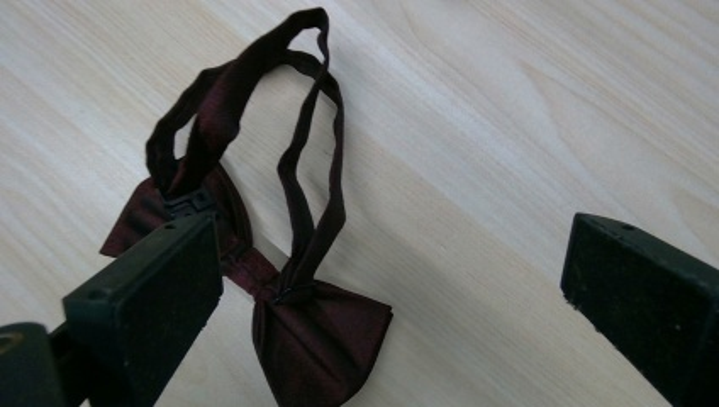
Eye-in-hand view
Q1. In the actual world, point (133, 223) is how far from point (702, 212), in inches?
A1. Going straight from point (133, 223) to point (702, 212) covers 10.0 inches.

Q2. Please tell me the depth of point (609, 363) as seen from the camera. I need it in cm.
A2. Along the camera's viewing axis, point (609, 363) is 15.1 centimetres out.

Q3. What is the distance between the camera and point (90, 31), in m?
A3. The z-distance from the camera to point (90, 31) is 0.186 metres.

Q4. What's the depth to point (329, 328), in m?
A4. Looking through the camera, point (329, 328) is about 0.156 metres away.

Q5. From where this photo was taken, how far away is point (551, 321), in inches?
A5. Looking through the camera, point (551, 321) is about 6.1 inches away.

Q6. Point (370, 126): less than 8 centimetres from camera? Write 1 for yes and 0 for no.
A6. 0

